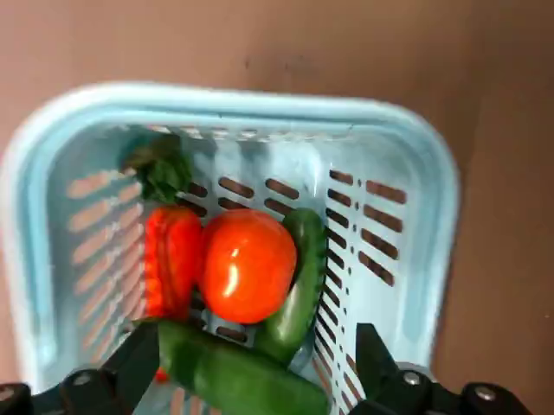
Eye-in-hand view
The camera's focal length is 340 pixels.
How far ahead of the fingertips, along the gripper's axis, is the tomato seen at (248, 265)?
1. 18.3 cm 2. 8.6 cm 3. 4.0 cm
2

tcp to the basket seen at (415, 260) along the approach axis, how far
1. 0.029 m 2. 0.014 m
1

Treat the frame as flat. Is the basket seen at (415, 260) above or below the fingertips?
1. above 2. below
1

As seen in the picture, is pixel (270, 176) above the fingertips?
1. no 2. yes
2

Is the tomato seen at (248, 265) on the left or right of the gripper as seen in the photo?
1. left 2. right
1

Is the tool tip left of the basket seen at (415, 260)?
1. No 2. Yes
2

